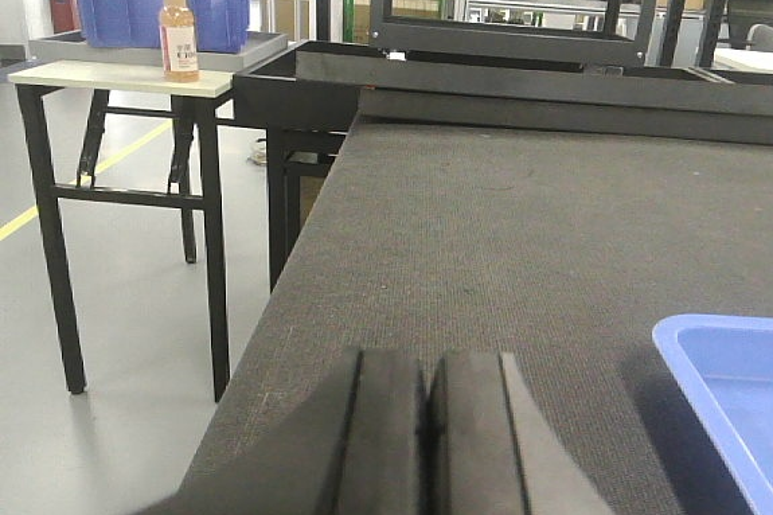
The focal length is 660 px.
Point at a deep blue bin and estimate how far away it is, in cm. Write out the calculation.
Pixel: (149, 2)
Edge pixels: (78, 7), (249, 7)
Apparent size = 249 - 78 = 171 px
Physical size ≈ 33.0 cm
Distance = focal length * physical size / apparent size = 660 * 33.0 / 171 = 127.4 cm
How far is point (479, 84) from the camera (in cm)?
91.7
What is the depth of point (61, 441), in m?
1.564
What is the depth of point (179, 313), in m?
2.126
